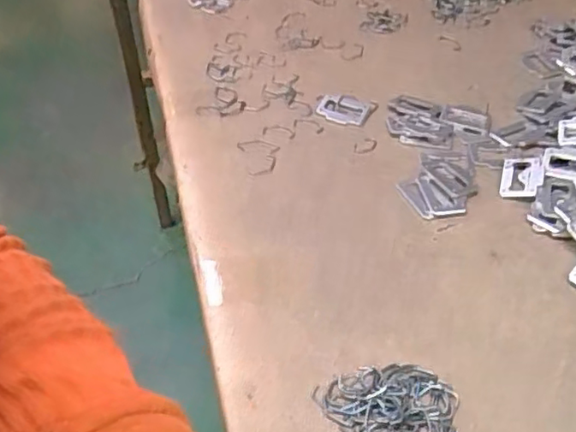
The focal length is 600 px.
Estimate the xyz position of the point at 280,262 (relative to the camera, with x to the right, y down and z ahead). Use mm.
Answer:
(-5, 37, 486)

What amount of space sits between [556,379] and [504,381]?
39 millimetres

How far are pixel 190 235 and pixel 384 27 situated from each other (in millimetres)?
450

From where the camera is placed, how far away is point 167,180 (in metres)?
0.74

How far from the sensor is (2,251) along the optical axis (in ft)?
1.05

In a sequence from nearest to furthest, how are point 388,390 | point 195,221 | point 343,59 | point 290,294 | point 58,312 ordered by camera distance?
1. point 58,312
2. point 388,390
3. point 290,294
4. point 195,221
5. point 343,59

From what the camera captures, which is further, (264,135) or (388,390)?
(264,135)

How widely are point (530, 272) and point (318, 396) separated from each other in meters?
0.21

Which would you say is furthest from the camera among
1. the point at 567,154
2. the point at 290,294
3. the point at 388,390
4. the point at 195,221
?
the point at 567,154

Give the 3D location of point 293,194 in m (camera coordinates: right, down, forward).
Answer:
(0.006, -0.019, 0.554)

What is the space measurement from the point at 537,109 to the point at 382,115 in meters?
0.18

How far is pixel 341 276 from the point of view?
469 millimetres

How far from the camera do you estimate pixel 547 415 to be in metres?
0.38

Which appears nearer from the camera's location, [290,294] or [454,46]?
[290,294]

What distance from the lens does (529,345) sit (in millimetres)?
421

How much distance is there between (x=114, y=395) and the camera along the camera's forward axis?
0.782 ft

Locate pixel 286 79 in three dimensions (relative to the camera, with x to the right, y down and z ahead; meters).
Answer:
(0.000, -0.150, 0.678)

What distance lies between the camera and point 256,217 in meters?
0.53

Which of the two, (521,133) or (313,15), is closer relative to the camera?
(521,133)

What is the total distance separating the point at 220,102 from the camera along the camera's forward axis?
25.57 inches

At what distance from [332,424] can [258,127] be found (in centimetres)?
32.9

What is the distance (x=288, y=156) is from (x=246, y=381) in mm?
258

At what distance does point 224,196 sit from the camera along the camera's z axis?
21.55 inches
